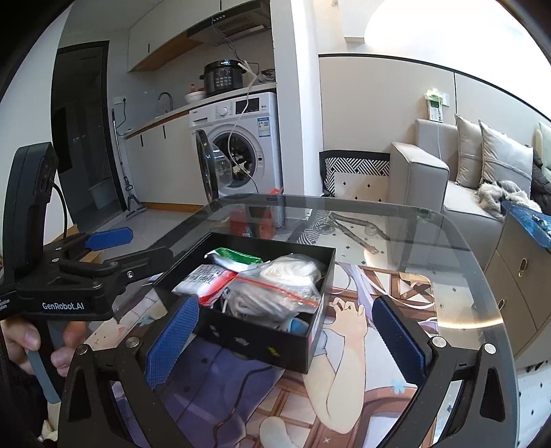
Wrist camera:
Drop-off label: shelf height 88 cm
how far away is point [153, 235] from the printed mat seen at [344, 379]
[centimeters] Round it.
167cm

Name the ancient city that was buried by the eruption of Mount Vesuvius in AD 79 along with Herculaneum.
Pompeii was buried along with Herculaneum in that eruption.

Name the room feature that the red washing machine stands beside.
The washing machine is white rather than red, and it stands beside a white pillar.

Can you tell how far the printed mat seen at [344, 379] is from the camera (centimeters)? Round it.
17cm

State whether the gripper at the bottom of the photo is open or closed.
The gripper is open, with a clear gap between its two blue-padded jaws.

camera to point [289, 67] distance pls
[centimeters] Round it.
83cm

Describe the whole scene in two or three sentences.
A black bin holding several packets and plastic-wrapped items sits on a glass-topped table with a colourful illustrated print showing beneath it. Behind the table there is a kitchen area with a front-loading washing machine and a black cooker on the counter, and a pale sofa with cushions is on the right. A hand holds a black gripper device at the left, and black jaws with blue pads reach in from the bottom.

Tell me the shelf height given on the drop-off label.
The shelf height given is 88 cm.

